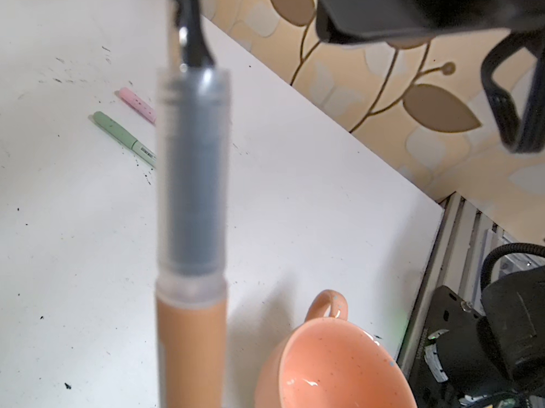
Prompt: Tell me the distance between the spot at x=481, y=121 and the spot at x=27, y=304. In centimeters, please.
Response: 64.4 cm

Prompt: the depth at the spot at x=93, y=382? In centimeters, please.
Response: 25.6 cm

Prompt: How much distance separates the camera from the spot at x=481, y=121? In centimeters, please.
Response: 62.8 cm

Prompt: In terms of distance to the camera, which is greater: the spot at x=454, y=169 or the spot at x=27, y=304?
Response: The spot at x=454, y=169

